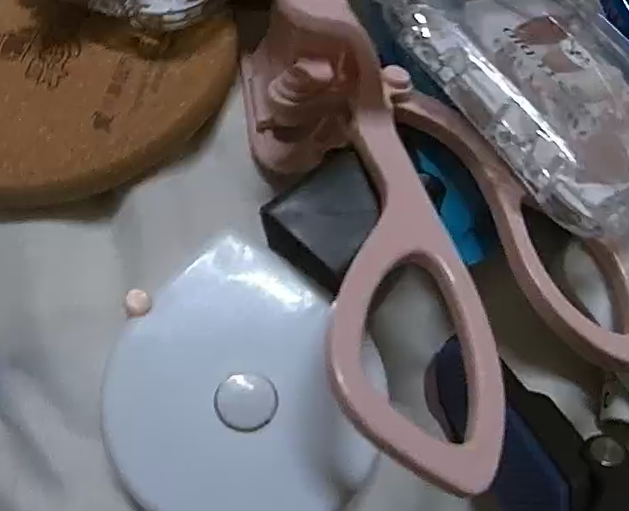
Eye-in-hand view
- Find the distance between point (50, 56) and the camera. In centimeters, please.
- 11.8 cm
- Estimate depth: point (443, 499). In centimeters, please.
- 9.6 cm
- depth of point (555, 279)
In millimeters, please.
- 103 mm
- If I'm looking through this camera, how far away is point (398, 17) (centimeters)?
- 10.6 cm
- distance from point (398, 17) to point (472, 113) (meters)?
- 0.027 m
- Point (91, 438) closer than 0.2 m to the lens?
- yep
